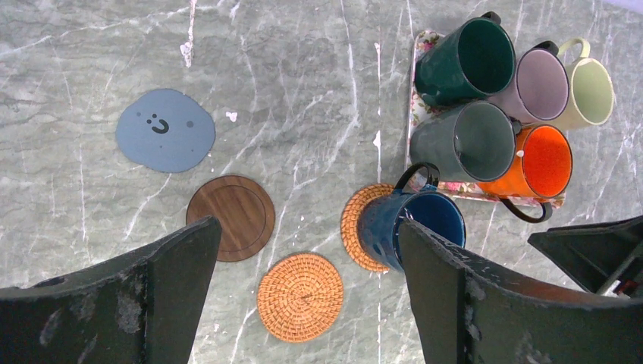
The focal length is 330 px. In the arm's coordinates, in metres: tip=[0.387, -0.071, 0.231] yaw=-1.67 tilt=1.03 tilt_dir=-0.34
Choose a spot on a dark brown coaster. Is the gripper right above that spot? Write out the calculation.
Dark brown coaster: at (230, 199)
Spot straight below the gripper: (243, 218)
Error right in the picture: about -0.014 m
Error up in the picture: about 0.020 m
Picture right, in the arm's axes = (cos(yaw), sin(yaw)) = (cos(-1.67), sin(-1.67)) = (-0.099, -0.995)
Picture up, in the arm's axes = (-sin(yaw), cos(yaw)) = (0.995, -0.099)
Move = error right * picture right + error up * picture up = -0.014 * (-0.099, -0.995) + 0.020 * (0.995, -0.099) = (0.021, 0.012) m
New position = tip + move = (0.387, -0.071) + (0.021, 0.012) = (0.408, -0.059) m
Distance to move = sqrt(0.021^2 + 0.012^2) = 0.024 m
Lined up (within 0.02 m)? 0.024 >= 0.02, so no
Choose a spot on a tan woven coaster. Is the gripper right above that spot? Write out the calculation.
Tan woven coaster: at (300, 295)
Spot straight below the gripper: (243, 218)
Error right in the picture: about 0.066 m
Error up in the picture: about -0.085 m
Picture right, in the arm's axes = (cos(yaw), sin(yaw)) = (cos(-1.67), sin(-1.67)) = (-0.099, -0.995)
Picture up, in the arm's axes = (-sin(yaw), cos(yaw)) = (0.995, -0.099)
Move = error right * picture right + error up * picture up = 0.066 * (-0.099, -0.995) + (-0.085) * (0.995, -0.099) = (-0.091, -0.057) m
New position = tip + move = (0.387, -0.071) + (-0.091, -0.057) = (0.296, -0.128) m
Distance to move = sqrt((-0.091)^2 + (-0.057)^2) = 0.107 m
Lined up (within 0.02 m)? 0.107 >= 0.02, so no
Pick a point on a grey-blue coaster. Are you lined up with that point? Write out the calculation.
Grey-blue coaster: at (166, 133)
Spot straight below the gripper: (243, 218)
Error right in the picture: about -0.079 m
Error up in the picture: about 0.085 m
Picture right, in the arm's axes = (cos(yaw), sin(yaw)) = (cos(-1.67), sin(-1.67)) = (-0.099, -0.995)
Picture up, in the arm's axes = (-sin(yaw), cos(yaw)) = (0.995, -0.099)
Move = error right * picture right + error up * picture up = -0.079 * (-0.099, -0.995) + 0.085 * (0.995, -0.099) = (0.092, 0.070) m
New position = tip + move = (0.387, -0.071) + (0.092, 0.070) = (0.479, -0.001) m
Distance to move = sqrt(0.092^2 + 0.070^2) = 0.116 m
Lined up (within 0.02 m)? 0.116 >= 0.02, so no
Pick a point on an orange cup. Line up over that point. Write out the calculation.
Orange cup: at (537, 178)
Spot straight below the gripper: (243, 218)
Error right in the picture: about 0.353 m
Error up in the picture: about 0.052 m
Picture right, in the arm's axes = (cos(yaw), sin(yaw)) = (cos(-1.67), sin(-1.67)) = (-0.099, -0.995)
Picture up, in the arm's axes = (-sin(yaw), cos(yaw)) = (0.995, -0.099)
Move = error right * picture right + error up * picture up = 0.353 * (-0.099, -0.995) + 0.052 * (0.995, -0.099) = (0.017, -0.356) m
New position = tip + move = (0.387, -0.071) + (0.017, -0.356) = (0.404, -0.427) m
Distance to move = sqrt(0.017^2 + (-0.356)^2) = 0.356 m
Lined up to begin with (within 0.02 m)? 0.356 >= 0.02, so no
